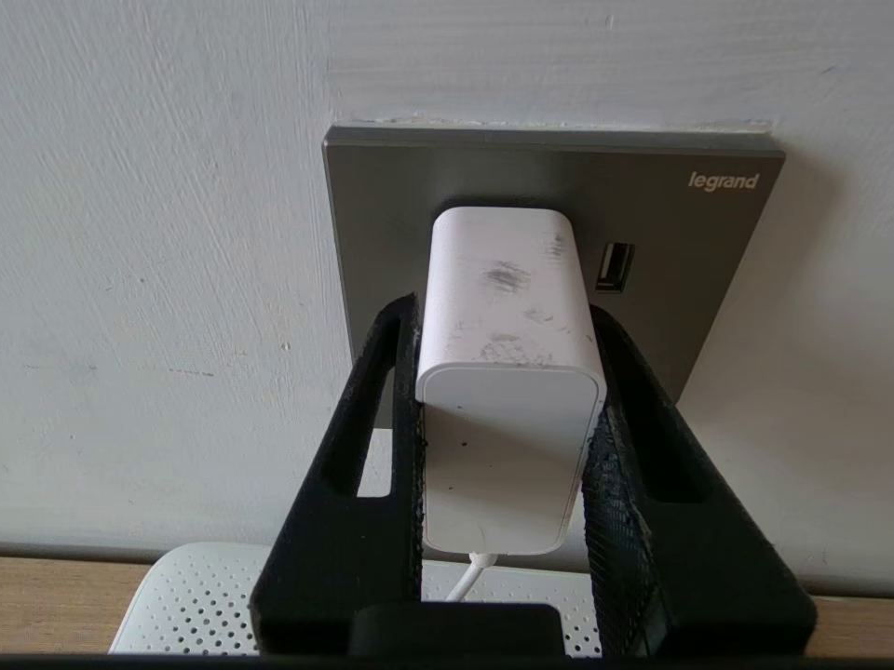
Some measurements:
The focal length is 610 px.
Question: Say the depth of the adapter. Roughly is fine.
Answer: The adapter sits about 9 centimeters away.

Question: What would the adapter measure tip to tip? Roughly is fine.
Answer: Best guess, 7 centimeters.

Question: Tell me if the adapter would slide into a 6 centimeters opening without touching the sides. True or false?
Answer: true

